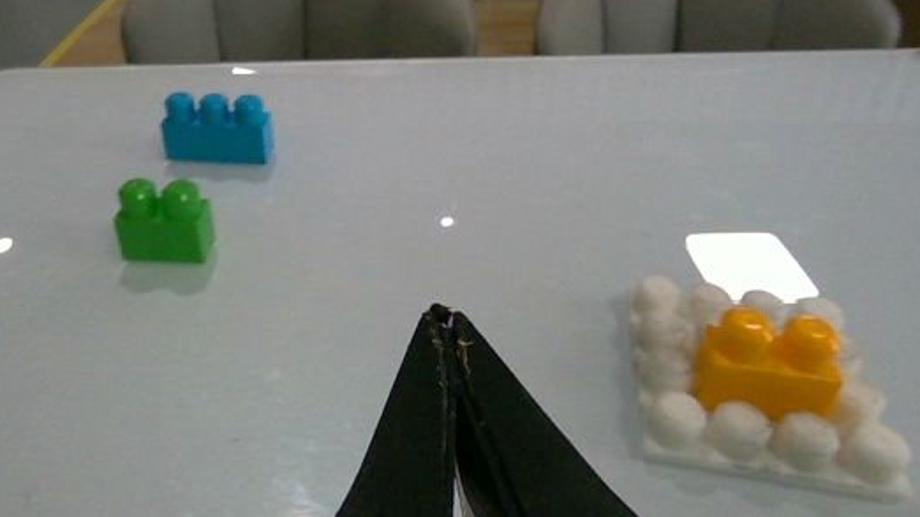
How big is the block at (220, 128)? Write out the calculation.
Real span ≈ 9.9 cm
Edges: (162, 125), (272, 131)
Apparent span = √((272 - 162)² + (131 - 125)²) = 110 px
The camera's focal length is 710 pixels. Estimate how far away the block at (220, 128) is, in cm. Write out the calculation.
Distance = focal length · real span / apparent span = 710 · 9.9 / 110 = 63.9 cm
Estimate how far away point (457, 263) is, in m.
0.523
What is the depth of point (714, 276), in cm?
50.0
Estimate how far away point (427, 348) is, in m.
0.089
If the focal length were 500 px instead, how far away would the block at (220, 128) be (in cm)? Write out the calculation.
Distance = focal length · real span / apparent span = 500 · 9.9 / 110 = 45.0 cm
